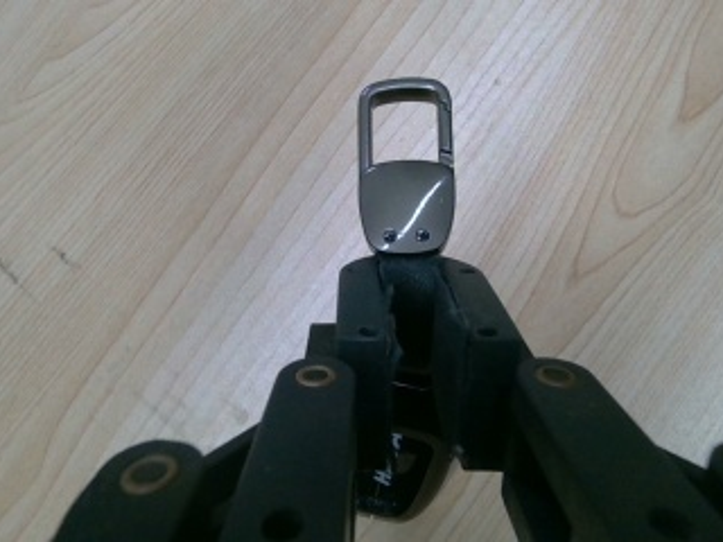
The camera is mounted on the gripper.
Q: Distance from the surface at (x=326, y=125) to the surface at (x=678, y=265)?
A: approximately 14.0 centimeters
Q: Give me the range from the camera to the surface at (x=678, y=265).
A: approximately 17.3 centimeters
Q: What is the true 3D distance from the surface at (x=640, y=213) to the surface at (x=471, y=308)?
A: approximately 12.4 centimeters
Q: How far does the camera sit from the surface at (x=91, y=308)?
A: approximately 19.7 centimeters
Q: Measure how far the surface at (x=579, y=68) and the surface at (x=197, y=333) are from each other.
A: approximately 17.8 centimeters
